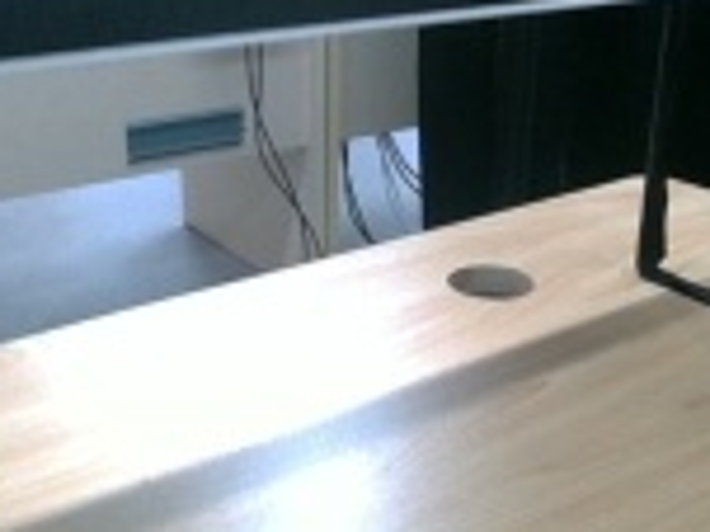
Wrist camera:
The photo places point (345, 58) at a depth of 6.6 feet.
From where the picture was taken, point (195, 275) is about 7.6 feet away.
The 3D distance between point (472, 101) and point (688, 440) comes to 4.8 feet.
Weighing point (561, 473) against point (538, 105) for camera distance, the nearer is point (561, 473).
The 3D distance between point (195, 275) and point (561, 473) comes to 6.5 feet.
